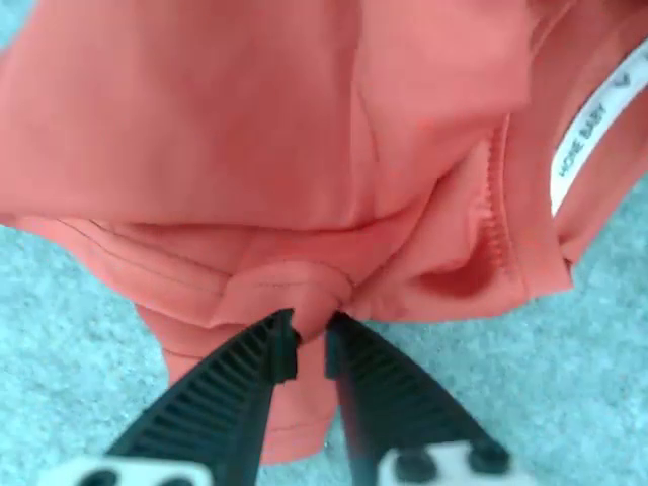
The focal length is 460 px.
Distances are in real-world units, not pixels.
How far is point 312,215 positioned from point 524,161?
0.229 ft

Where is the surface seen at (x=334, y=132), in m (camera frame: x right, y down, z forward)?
(0.004, -0.036, 0.148)

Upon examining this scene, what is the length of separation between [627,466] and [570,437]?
0.025 meters

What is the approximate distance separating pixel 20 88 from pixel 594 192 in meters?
0.178

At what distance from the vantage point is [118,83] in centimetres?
13.3

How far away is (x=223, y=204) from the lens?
14.9 centimetres

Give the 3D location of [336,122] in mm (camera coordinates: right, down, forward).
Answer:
(5, -39, 148)

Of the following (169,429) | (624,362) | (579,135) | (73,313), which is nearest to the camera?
(169,429)

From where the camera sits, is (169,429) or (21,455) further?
(21,455)

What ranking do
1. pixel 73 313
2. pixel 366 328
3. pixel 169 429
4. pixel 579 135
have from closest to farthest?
pixel 169 429, pixel 366 328, pixel 579 135, pixel 73 313

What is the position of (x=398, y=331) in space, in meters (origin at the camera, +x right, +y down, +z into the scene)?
(0.029, 0.034, 0.174)

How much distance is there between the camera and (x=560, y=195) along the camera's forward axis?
148mm

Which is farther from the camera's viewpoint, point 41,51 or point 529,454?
point 529,454

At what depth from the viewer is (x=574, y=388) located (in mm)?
170

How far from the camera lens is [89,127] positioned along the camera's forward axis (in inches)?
5.28

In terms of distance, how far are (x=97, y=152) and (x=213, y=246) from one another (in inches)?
1.73

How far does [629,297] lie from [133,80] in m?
0.179

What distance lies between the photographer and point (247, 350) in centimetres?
11.0

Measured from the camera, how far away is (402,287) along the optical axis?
0.155 meters

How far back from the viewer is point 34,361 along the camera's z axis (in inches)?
7.77

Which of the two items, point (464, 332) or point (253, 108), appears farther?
point (464, 332)

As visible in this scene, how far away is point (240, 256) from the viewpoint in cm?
14.7

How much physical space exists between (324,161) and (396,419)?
87mm
